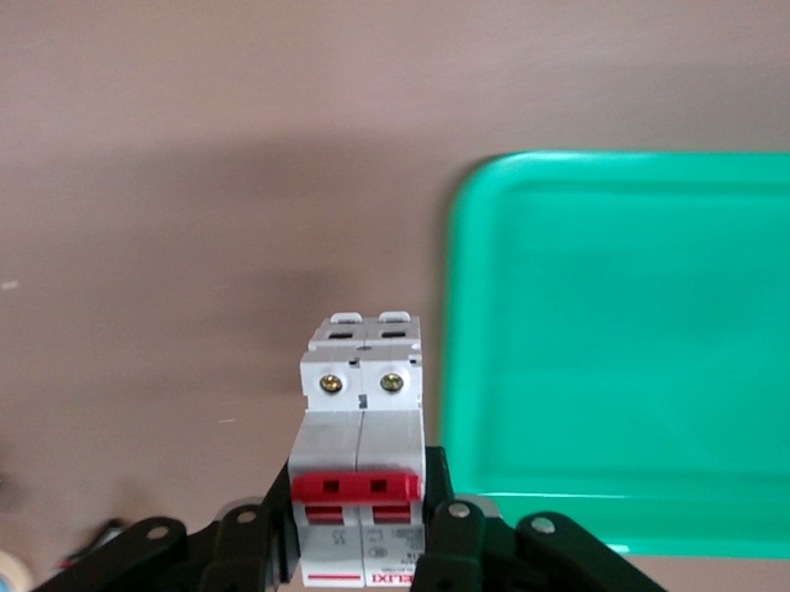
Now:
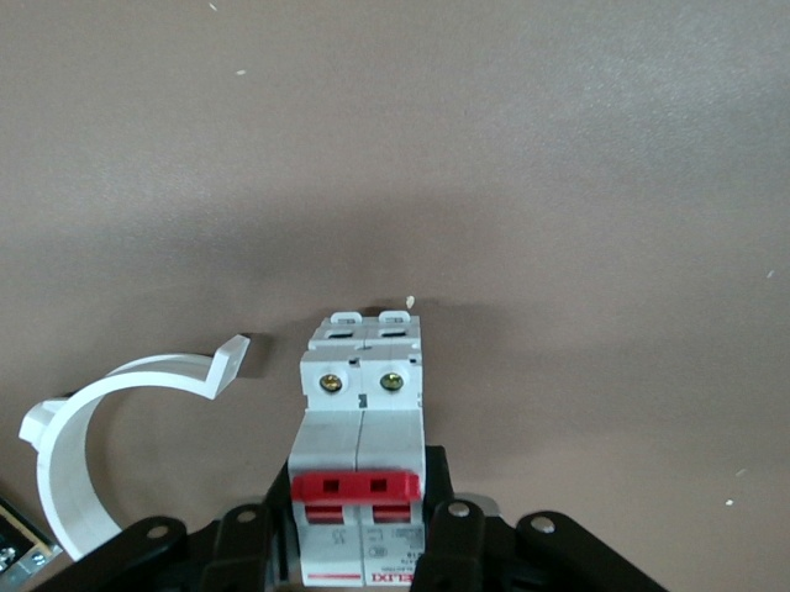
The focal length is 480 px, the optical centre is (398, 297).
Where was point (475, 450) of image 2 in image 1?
[72, 375]
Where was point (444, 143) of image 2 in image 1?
[14, 186]
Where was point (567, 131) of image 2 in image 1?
[87, 186]
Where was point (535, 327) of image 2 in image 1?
[92, 302]
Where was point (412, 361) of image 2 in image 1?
moved
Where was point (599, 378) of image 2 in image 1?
[137, 335]
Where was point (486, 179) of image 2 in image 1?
[45, 210]
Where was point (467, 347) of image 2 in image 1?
[54, 311]
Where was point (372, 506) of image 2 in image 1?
moved
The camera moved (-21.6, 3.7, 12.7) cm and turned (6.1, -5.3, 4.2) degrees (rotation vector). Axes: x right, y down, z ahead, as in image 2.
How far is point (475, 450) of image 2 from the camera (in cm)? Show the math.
In image 1: (72, 375)
Lens distortion: small
Without the rotation = (72, 375) rotated by (-6.1, 5.3, -4.2) degrees = (134, 444)
Parallax in x = 134 - 475 = -341 px
Pixels from centre = 134 - 398 = -264 px
Depth = (focal length * move right - pixels from centre * move ahead) / parallax = (480 * (-21.6) - (-264) * 12.7) / (-341) = (-10368 - (-3352.8)) / (-341) = -7015.2 / (-341) = 20.6 cm
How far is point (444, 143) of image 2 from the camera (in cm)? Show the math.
In image 1: (14, 186)
Lens distortion: small
Without the rotation = (14, 186) rotated by (-6.1, 5.3, -4.2) degrees = (82, 269)
Parallax in x = 82 - 444 = -362 px
Pixels from centre = 82 - 398 = -316 px
Depth = (focal length * move right - pixels from centre * move ahead) / parallax = (480 * (-21.6) - (-316) * 12.7) / (-362) = (-10368 - (-4013.2)) / (-362) = -6354.8 / (-362) = 17.6 cm
